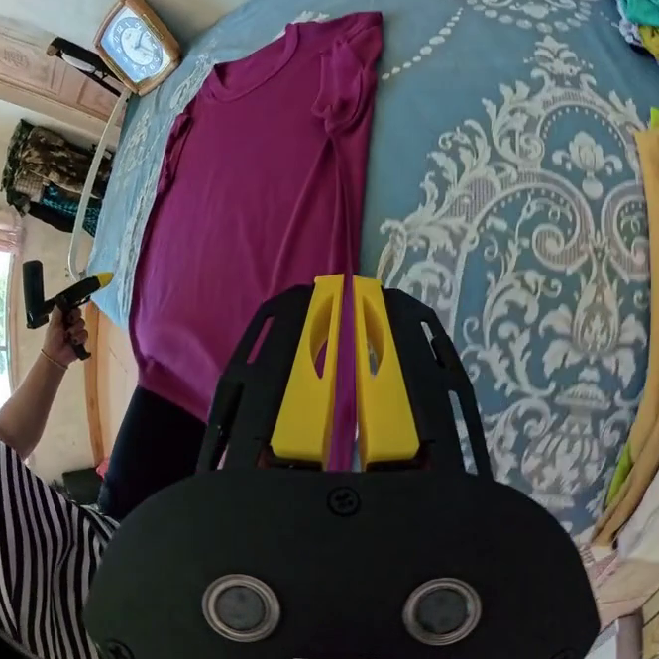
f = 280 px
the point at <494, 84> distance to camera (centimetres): 17
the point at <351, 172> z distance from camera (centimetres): 26
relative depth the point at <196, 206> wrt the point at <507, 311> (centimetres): 23
